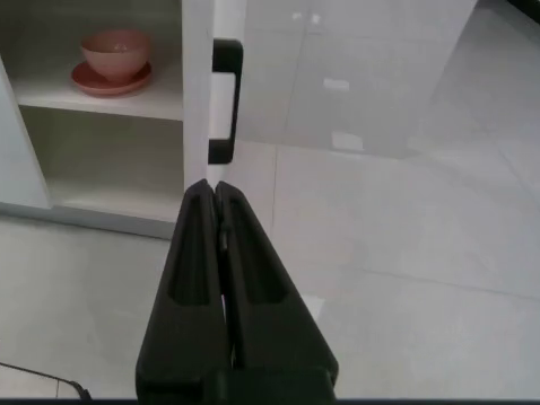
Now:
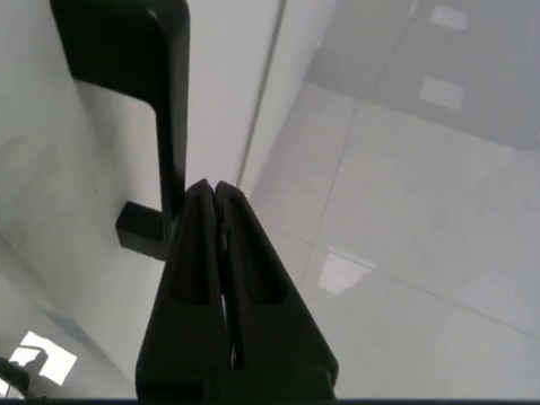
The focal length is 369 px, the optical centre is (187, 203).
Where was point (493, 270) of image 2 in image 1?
[408, 245]
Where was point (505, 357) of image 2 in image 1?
[434, 304]
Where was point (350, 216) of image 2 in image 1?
[294, 229]
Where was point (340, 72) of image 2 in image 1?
[258, 128]
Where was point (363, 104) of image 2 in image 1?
[281, 148]
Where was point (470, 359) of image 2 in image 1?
[411, 312]
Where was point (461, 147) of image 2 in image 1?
[361, 165]
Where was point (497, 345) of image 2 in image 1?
[426, 297]
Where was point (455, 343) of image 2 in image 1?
[397, 303]
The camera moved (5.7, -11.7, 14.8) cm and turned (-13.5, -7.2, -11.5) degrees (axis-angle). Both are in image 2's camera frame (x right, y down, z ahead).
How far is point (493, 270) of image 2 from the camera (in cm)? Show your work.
Same point in image 1: (408, 245)
Lens distortion: too large to triangulate
Depth by eye ≈ 73.4 cm
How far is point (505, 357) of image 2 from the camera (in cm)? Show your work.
Same point in image 1: (434, 304)
Lens distortion: too large to triangulate
Depth by eye ≈ 64.7 cm
